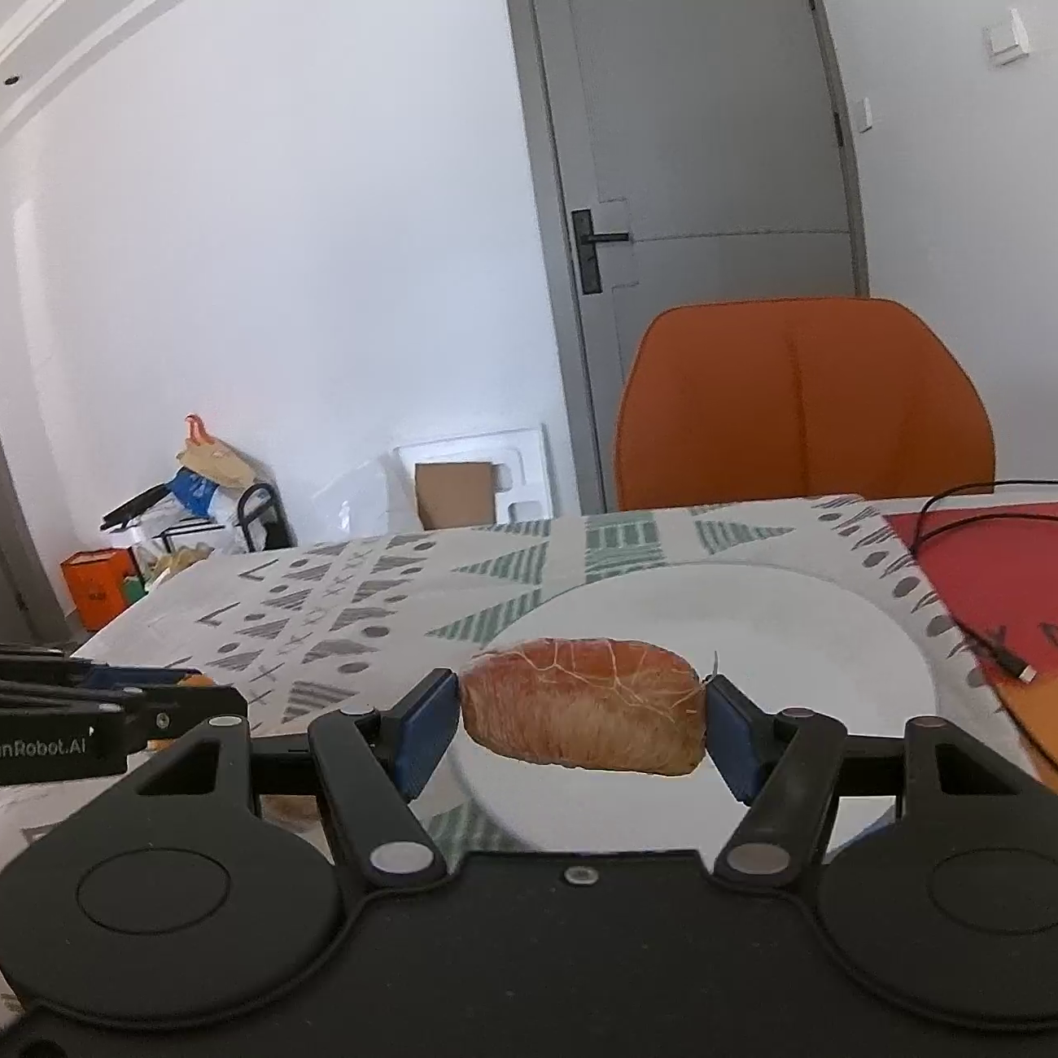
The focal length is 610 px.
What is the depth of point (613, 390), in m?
1.652
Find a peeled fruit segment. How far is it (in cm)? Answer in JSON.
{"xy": [585, 714], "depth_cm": 13.0}
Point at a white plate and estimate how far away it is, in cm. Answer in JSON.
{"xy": [809, 636], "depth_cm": 28.6}
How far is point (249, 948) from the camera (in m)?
0.038
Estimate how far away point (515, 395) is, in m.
1.686
